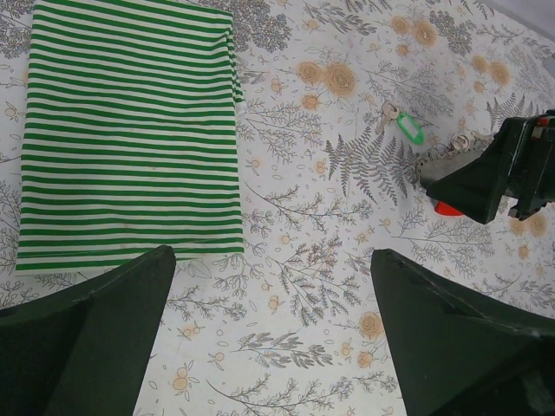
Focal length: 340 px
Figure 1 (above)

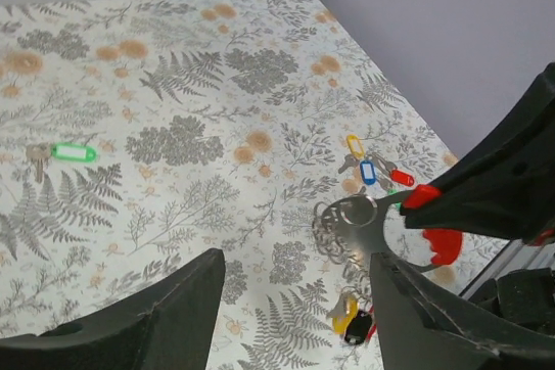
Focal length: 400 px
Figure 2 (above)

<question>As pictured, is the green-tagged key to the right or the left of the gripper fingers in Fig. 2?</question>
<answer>left</answer>
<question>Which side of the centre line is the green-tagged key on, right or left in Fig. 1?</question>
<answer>right</answer>
